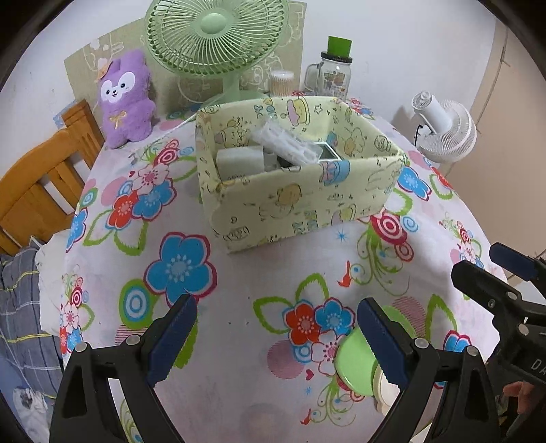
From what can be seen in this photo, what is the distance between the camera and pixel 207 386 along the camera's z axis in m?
0.15

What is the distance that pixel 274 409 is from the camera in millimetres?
141

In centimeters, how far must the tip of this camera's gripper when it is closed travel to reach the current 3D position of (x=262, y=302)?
7.1

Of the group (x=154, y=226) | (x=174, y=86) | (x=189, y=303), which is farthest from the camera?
(x=174, y=86)

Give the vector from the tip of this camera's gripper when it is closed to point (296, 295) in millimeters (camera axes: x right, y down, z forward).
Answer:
(21, 22, 69)

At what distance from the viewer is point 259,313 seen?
0.19m

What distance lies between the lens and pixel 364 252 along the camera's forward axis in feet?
0.73

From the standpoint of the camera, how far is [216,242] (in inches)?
8.96

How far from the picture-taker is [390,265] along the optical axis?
0.22 meters

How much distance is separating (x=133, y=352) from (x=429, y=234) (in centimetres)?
33.6

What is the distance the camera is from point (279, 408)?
14.2cm

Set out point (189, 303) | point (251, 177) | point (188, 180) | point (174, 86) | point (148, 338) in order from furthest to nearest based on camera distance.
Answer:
point (174, 86) > point (188, 180) > point (251, 177) > point (189, 303) > point (148, 338)

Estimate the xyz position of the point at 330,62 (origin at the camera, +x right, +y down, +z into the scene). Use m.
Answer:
(0.119, -0.384, 0.324)

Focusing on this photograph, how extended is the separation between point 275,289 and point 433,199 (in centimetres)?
30.4

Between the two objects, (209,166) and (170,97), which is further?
(170,97)

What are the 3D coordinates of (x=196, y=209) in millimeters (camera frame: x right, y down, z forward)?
(-100, -37, 251)

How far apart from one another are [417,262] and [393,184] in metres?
0.10

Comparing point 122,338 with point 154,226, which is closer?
point 122,338

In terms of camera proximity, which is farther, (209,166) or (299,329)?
(299,329)

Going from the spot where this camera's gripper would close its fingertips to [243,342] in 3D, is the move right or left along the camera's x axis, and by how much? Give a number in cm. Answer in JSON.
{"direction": "left", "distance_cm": 2.9}

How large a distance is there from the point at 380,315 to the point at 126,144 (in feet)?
1.75

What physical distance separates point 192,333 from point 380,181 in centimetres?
23.6

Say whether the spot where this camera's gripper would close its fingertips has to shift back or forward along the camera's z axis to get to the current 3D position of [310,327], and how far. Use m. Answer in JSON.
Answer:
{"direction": "forward", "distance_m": 0.053}

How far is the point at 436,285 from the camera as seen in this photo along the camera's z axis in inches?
8.01

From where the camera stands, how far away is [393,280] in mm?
208

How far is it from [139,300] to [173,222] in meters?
0.10

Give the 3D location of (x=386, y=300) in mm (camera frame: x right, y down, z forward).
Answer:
(120, 67, 197)
